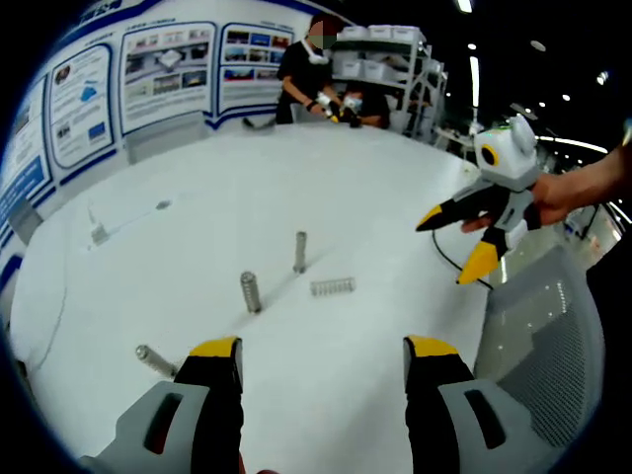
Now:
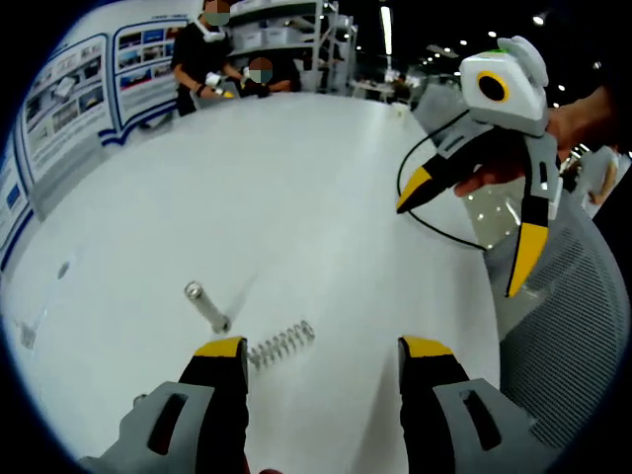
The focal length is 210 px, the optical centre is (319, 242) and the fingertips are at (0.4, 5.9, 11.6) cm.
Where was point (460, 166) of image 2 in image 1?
[466, 209]
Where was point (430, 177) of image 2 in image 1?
[441, 211]
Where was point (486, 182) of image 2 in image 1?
[484, 224]
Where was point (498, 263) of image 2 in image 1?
[496, 300]
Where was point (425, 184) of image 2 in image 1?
[436, 215]
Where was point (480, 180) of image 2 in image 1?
[480, 222]
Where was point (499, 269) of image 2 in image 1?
[494, 305]
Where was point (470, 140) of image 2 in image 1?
[475, 192]
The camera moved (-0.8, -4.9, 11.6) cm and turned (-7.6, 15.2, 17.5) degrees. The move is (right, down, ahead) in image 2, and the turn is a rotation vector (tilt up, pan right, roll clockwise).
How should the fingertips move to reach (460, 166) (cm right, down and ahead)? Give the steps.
Same point in image 1: (466, 209)
Lens distortion: too large to triangulate
Estimated depth ≈ 14.9 cm
Right of the camera ≈ 12.7 cm
Down from the camera ≈ -6.8 cm
From the fingertips = (right, down, depth) - fingertips = (12.7, -6.8, 14.9) - (0.4, 5.9, 11.6) = (12.3, -12.7, 3.3) cm
Between the fingers? no
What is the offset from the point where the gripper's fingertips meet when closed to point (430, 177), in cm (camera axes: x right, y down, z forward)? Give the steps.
Same point in image 1: (441, 211)
Lens distortion: too large to triangulate
Estimated depth ≈ 15.9 cm
Right of the camera ≈ 9.6 cm
Down from the camera ≈ -5.6 cm
From the fingertips = (right, down, depth) - fingertips = (9.6, -5.6, 15.9) - (0.4, 5.9, 11.6) = (9.2, -11.5, 4.3) cm
Between the fingers? no
